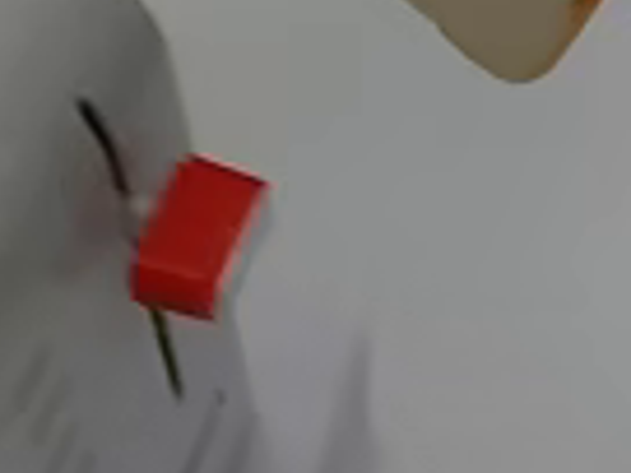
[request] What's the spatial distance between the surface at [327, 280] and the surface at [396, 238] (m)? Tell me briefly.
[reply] Around 0.033 m, point to point.
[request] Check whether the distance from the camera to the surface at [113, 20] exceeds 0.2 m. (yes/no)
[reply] Yes.
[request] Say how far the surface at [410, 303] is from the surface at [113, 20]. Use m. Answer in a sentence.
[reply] It comes to 0.248 m.
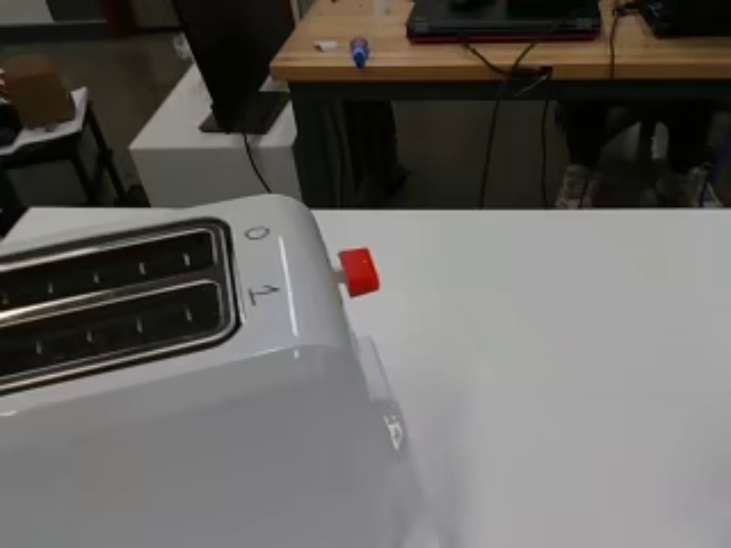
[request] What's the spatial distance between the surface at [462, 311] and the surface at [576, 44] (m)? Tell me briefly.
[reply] Around 0.830 m, point to point.
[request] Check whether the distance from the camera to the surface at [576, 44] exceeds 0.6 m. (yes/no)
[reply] Yes.
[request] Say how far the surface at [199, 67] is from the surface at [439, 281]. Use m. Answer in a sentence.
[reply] It comes to 0.831 m.
